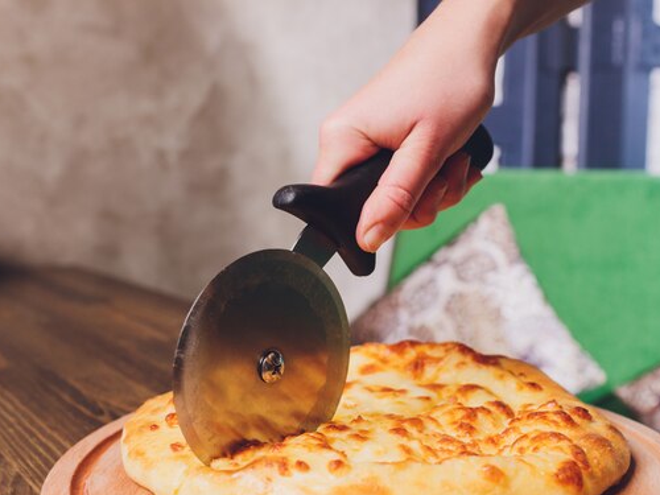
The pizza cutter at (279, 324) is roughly 83 mm across.
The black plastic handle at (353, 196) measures 56 mm across.
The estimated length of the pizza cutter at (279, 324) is 222 mm.
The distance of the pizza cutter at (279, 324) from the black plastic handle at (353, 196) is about 85 mm.
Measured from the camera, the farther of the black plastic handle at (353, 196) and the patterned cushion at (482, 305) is the patterned cushion.
